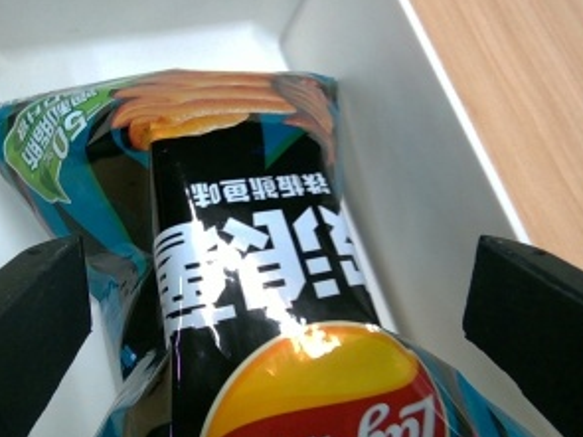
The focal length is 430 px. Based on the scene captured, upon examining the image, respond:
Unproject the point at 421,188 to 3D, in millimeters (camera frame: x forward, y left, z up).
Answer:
(195, -56, 13)

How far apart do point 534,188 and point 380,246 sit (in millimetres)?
126

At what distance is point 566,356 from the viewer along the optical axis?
0.077 metres

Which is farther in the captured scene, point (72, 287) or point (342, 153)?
point (342, 153)

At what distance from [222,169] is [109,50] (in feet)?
0.513

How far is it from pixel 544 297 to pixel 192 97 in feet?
0.309

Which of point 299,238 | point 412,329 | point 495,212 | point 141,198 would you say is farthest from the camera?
point 412,329

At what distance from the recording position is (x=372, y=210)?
0.744 ft

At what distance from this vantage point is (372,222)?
9.01 inches

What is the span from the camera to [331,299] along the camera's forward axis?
0.092 m

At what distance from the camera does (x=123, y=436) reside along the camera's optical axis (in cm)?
8.9

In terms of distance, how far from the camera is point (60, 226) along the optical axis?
0.461ft

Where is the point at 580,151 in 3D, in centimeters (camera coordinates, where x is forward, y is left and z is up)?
(31.1, -19.1, 4.5)

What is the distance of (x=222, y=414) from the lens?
0.262 ft

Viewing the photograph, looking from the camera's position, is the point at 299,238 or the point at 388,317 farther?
the point at 388,317

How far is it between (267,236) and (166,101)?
0.050m

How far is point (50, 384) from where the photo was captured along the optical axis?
7.3 centimetres

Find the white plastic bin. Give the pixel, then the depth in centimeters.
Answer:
[417,167], 19.4 centimeters
